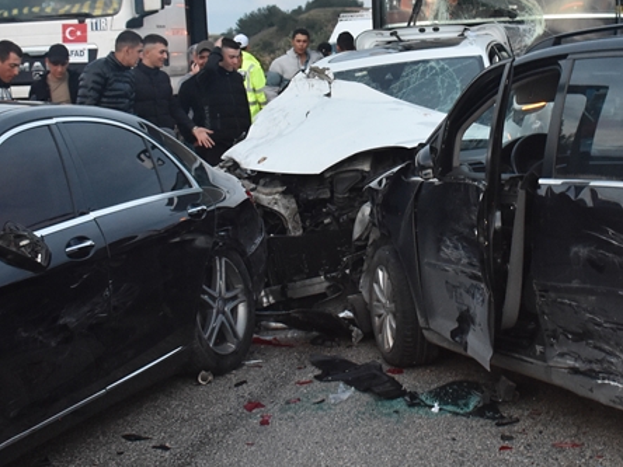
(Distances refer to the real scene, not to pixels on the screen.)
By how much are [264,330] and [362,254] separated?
833 millimetres

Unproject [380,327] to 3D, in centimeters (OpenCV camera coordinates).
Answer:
(40, 54, 751)

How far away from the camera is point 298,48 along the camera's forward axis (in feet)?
50.6

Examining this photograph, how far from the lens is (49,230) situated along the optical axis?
570 cm

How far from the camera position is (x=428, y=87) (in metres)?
10.5

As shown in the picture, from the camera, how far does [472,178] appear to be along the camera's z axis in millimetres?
6376

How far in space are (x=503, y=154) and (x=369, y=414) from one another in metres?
1.43

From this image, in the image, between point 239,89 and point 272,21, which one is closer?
point 239,89

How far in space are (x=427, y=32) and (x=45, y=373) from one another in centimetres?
819

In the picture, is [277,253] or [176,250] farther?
[277,253]

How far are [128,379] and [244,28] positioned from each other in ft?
171

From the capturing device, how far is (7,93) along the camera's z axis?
1145 centimetres

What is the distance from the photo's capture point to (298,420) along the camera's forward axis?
635 centimetres

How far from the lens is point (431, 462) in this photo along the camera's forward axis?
5539 millimetres

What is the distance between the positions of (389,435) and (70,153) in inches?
79.0

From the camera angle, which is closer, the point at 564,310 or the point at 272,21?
the point at 564,310

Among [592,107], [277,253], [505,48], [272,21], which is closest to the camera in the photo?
[592,107]

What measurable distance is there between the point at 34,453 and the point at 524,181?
8.30 ft

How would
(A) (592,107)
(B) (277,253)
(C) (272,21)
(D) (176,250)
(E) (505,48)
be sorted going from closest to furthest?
(A) (592,107) < (D) (176,250) < (B) (277,253) < (E) (505,48) < (C) (272,21)

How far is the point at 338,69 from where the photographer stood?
36.2 feet

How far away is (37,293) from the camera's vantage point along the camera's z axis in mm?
5370

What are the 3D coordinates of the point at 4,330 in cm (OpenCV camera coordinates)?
(-117, 37, 512)

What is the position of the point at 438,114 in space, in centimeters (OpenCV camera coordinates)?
(97, -91, 976)
